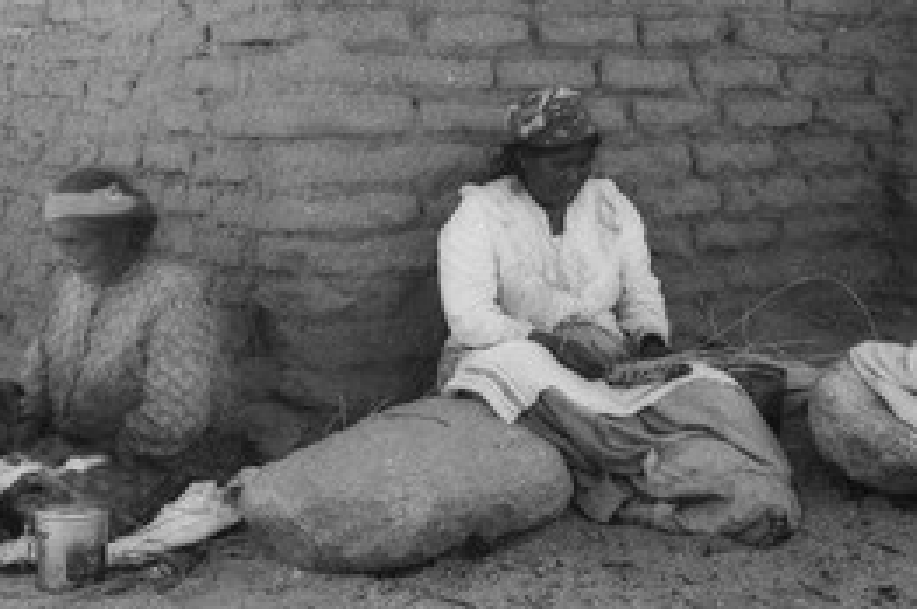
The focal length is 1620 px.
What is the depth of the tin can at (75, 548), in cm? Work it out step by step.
Opposite edges: (71, 504), (71, 590)
Actual size ≈ 20.5 cm
Size in the image = 590 - 504 = 86 px
Distance from the camera = focal length · actual size / size in the image = 1620 · 20.5 / 86 = 386.2 cm
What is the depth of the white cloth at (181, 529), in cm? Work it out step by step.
Opposite edges: (106, 564), (233, 496)
Actual size ≈ 36.4 cm
Size in the image = √((233 - 106)² + (564 - 496)²) = 144 px
Distance from the camera = focal length · actual size / size in the image = 1620 · 36.4 / 144 = 409.5 cm
